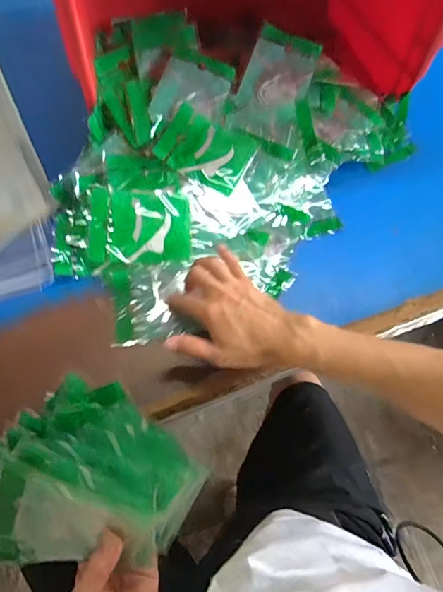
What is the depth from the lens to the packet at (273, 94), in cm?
63.4
